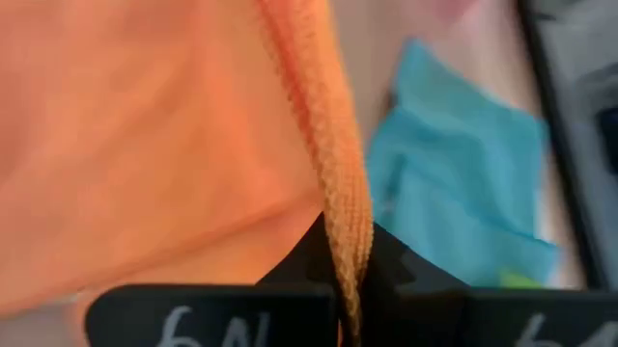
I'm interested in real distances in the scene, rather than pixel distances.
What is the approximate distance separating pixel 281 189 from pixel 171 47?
0.116 m

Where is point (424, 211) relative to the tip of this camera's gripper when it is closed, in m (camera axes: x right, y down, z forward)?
(0.083, 0.011, 0.148)

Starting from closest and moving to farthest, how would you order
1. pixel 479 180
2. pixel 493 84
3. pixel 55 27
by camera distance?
1. pixel 55 27
2. pixel 479 180
3. pixel 493 84

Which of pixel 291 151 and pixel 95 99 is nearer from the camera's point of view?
pixel 95 99

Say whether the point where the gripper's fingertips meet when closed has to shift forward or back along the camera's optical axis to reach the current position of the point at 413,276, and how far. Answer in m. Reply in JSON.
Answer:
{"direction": "back", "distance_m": 0.047}

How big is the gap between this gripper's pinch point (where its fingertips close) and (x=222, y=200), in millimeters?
108

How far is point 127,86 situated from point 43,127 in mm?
48

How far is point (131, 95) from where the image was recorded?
0.186m

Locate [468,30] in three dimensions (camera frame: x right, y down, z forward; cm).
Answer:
(18.1, -16.5, 35.6)

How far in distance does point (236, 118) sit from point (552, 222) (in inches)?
14.07

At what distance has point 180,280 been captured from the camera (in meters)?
0.176

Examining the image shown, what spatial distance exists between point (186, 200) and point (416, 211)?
0.172 metres

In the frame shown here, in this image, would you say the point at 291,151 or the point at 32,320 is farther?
the point at 291,151

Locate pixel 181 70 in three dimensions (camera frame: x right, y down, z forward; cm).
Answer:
(-8.2, -6.7, 20.2)

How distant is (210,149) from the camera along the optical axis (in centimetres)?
20.0

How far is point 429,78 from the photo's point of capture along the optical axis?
30.6 centimetres

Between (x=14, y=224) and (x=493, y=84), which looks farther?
(x=493, y=84)

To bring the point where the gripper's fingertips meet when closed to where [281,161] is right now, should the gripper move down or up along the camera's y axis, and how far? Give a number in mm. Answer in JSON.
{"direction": "up", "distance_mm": 28}

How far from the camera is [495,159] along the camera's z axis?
0.310 m

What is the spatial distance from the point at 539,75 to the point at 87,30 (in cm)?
47.8

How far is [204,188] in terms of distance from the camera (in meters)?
0.193

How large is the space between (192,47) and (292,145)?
0.303 ft

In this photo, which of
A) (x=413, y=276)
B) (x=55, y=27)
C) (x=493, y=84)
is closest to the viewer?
(x=413, y=276)

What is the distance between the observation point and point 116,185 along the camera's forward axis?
0.567 feet

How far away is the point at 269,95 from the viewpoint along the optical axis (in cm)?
22.7

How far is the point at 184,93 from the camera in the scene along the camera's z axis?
7.89 inches

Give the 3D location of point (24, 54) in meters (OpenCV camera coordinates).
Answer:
(-0.152, -0.064, 0.167)
